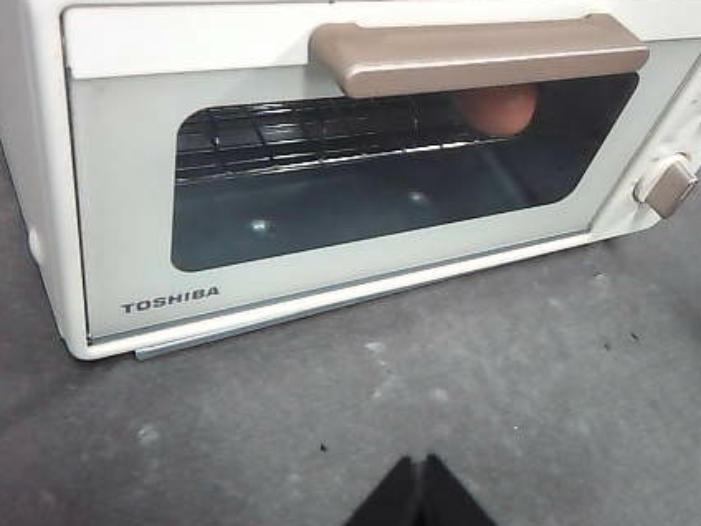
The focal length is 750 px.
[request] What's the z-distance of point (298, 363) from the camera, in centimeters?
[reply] 39.1 centimeters.
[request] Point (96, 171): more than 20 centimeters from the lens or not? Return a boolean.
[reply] True
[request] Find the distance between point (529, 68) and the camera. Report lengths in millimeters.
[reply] 270 millimeters.
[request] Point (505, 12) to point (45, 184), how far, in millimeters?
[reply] 173 millimeters.
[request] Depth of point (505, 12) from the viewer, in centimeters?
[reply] 27.8 centimeters.
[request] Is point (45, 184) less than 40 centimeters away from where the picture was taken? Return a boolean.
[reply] True
